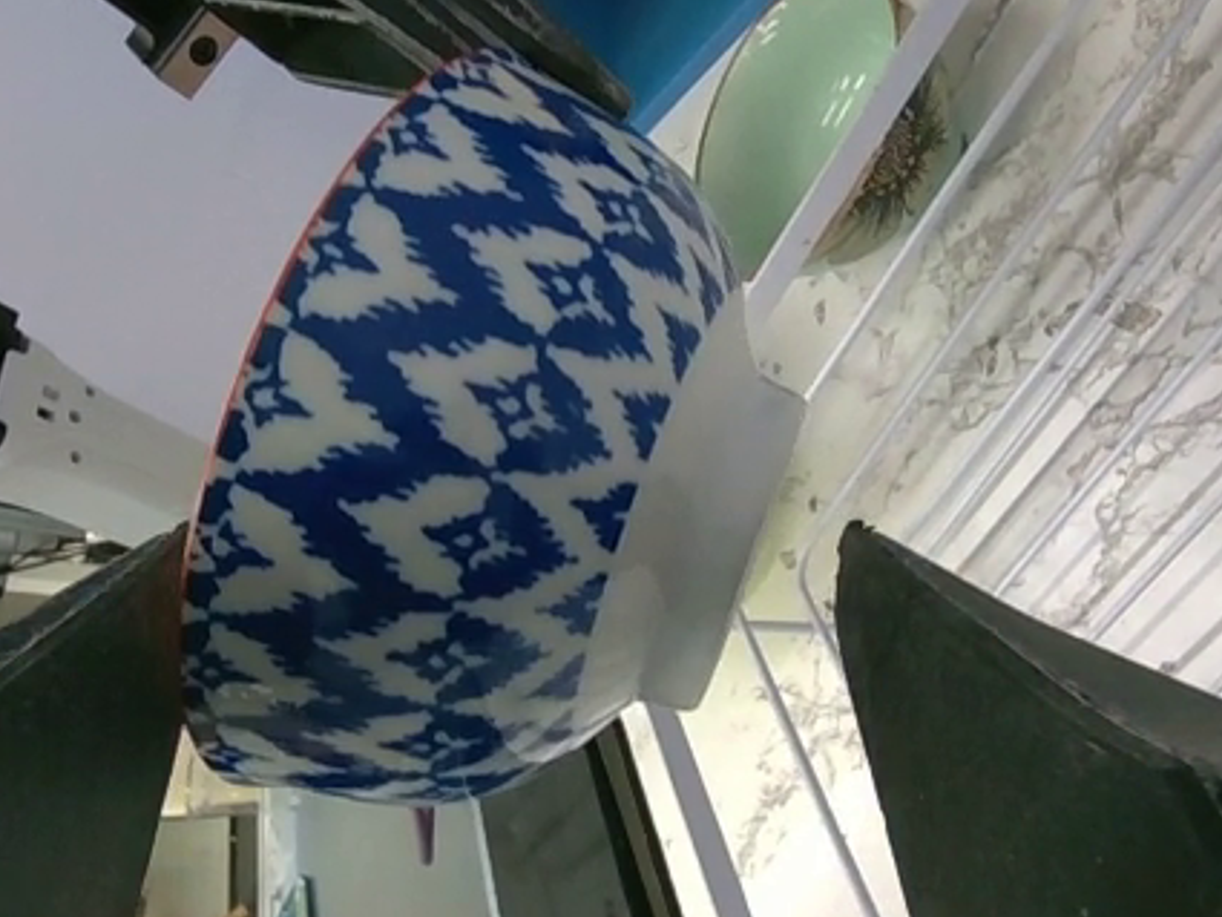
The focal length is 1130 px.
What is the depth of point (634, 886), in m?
0.51
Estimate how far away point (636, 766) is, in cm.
52.5
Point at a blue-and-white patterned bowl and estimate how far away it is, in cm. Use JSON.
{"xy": [510, 438], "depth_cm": 12.3}
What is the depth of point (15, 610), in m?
1.05
